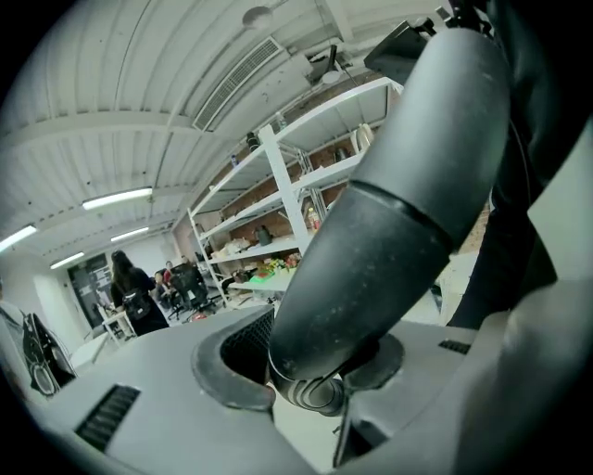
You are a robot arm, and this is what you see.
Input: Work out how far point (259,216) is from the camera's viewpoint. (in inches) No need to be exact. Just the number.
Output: 85
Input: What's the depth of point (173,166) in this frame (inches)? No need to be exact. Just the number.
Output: 81
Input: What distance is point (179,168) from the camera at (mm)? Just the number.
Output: 2218
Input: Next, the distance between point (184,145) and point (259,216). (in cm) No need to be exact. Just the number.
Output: 183
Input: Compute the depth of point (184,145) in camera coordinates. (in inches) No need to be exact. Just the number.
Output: 68
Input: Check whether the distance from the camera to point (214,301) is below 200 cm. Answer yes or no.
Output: No
